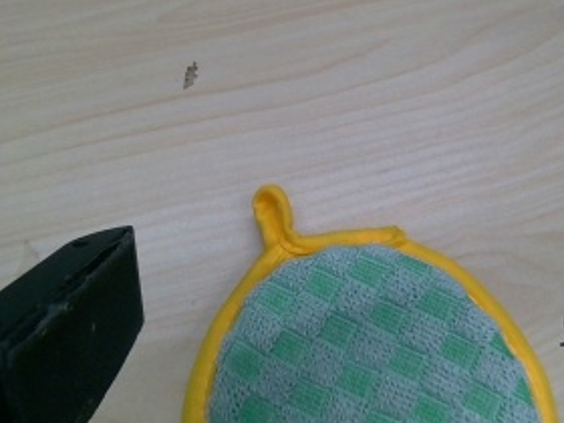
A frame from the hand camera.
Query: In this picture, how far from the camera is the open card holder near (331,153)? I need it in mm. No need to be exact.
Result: no open card holder in view
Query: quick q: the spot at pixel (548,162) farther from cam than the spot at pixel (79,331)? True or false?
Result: true
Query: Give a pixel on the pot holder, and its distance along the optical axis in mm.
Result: (371,371), 134 mm
